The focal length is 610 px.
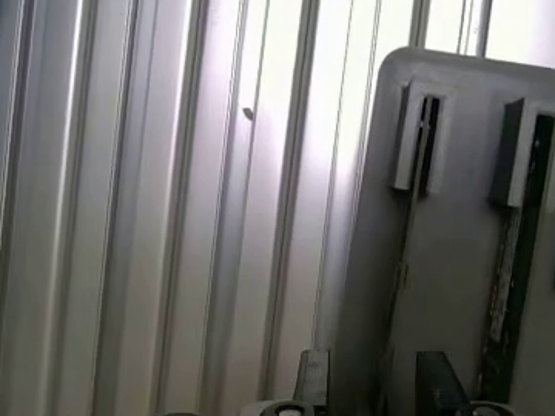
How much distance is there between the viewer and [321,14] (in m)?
0.220

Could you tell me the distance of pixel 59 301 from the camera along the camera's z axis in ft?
0.771

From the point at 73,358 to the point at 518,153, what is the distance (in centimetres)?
17.7

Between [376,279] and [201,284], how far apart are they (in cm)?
6.5

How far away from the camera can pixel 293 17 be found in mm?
221

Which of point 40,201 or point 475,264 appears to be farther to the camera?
point 40,201

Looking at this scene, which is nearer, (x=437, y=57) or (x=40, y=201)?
(x=437, y=57)

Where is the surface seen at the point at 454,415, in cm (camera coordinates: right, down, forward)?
(3.3, 3.9, 11.2)

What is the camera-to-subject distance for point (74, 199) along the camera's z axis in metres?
0.232

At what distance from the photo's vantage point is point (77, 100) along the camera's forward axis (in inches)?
9.06

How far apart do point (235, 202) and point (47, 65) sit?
0.283ft

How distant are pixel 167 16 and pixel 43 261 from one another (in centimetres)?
10.2

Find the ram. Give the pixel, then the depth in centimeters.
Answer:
(403, 268), 20.7 centimeters

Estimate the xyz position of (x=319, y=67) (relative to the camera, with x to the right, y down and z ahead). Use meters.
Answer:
(0.016, -0.052, 0.221)

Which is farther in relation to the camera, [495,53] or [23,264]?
[23,264]

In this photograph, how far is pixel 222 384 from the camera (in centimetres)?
23.1

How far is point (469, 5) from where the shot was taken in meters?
0.214

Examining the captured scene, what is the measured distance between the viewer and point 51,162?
0.232m
